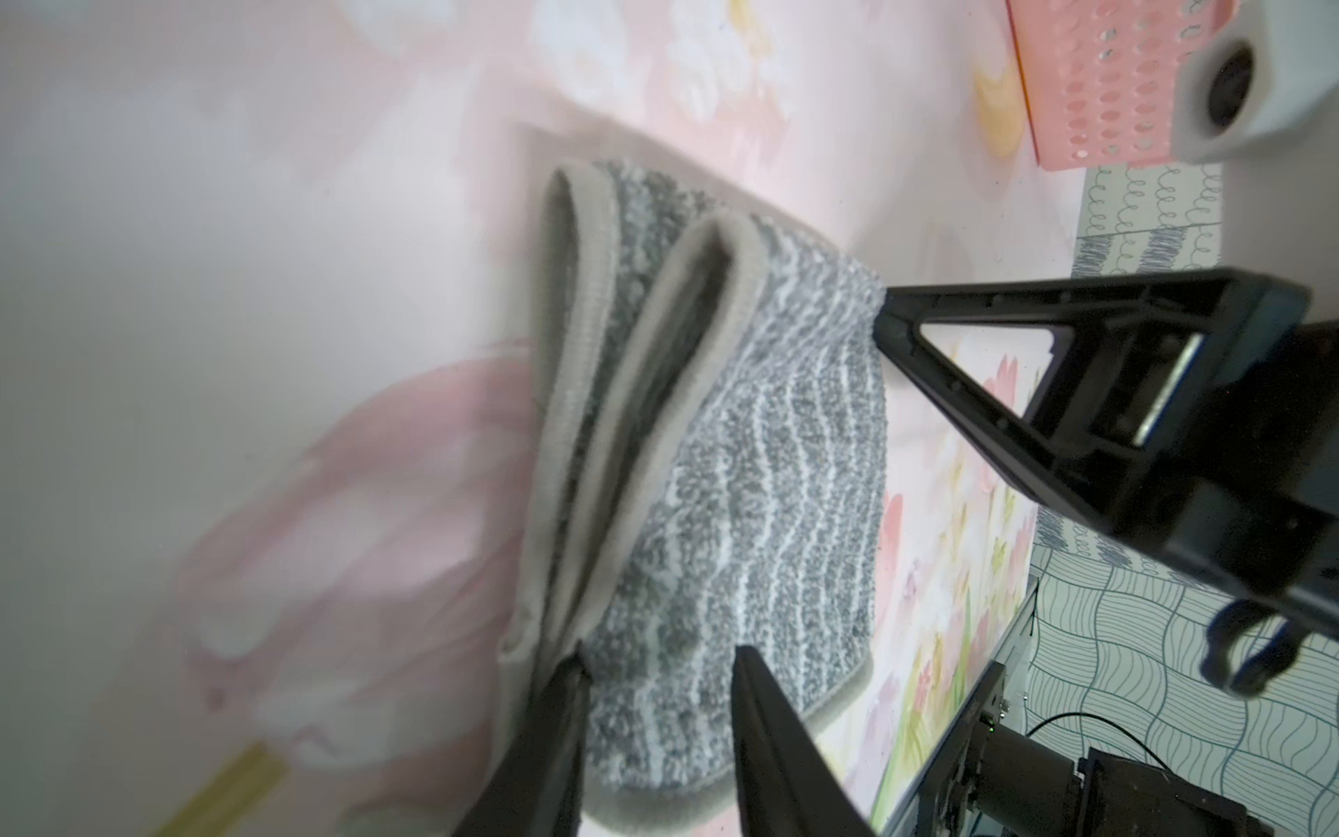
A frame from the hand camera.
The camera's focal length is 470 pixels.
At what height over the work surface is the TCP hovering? 2 centimeters
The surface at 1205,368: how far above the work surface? 9 centimeters
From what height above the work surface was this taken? 8 centimeters
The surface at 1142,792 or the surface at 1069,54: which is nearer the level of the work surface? The surface at 1069,54
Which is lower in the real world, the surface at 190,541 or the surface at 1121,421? The surface at 190,541
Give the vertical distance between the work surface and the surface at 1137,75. 5 centimeters
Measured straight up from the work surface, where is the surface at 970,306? 3 centimeters
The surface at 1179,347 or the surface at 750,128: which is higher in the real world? The surface at 1179,347
